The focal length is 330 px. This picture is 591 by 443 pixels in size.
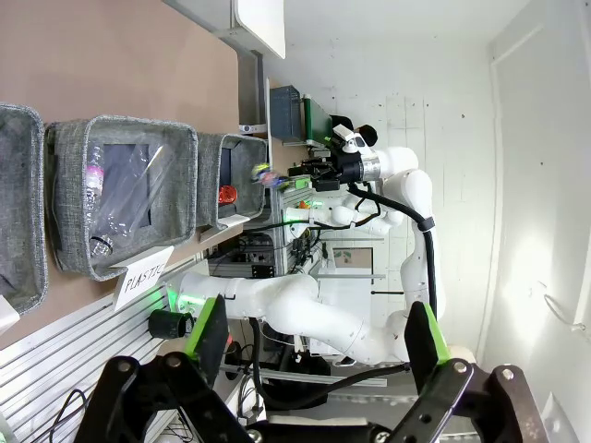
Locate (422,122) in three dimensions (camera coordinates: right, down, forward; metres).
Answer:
(1.363, -1.118, 3.314)

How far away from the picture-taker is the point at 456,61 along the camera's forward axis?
302.6 centimetres

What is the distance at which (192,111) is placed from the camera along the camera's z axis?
2.524 feet

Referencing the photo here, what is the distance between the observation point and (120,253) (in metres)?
0.52

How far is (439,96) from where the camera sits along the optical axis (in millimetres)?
3190

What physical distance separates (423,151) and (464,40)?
4.445 feet

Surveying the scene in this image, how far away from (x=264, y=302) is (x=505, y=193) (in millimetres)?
3199

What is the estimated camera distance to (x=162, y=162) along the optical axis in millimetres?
621

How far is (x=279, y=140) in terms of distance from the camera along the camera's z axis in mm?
2001

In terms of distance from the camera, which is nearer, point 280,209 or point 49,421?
point 49,421

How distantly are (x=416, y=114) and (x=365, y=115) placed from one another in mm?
560

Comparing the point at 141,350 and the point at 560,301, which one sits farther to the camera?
the point at 560,301

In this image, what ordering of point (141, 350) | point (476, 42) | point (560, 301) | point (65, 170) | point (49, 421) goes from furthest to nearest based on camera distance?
point (476, 42) > point (560, 301) > point (141, 350) > point (49, 421) > point (65, 170)

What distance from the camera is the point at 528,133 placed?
7.905ft

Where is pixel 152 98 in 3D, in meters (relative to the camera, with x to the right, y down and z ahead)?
(-0.295, -0.264, 0.615)

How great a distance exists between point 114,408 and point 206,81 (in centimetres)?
88.7

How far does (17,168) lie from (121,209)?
0.806 feet

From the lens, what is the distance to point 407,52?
124.60 inches

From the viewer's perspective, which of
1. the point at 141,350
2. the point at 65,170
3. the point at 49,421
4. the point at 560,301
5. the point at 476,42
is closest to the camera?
the point at 65,170

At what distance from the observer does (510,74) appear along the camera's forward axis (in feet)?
8.35

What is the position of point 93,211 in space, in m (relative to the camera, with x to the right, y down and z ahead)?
(-0.325, -0.023, 0.472)

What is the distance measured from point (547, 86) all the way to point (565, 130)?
0.42 m

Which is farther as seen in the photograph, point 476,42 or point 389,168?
point 476,42
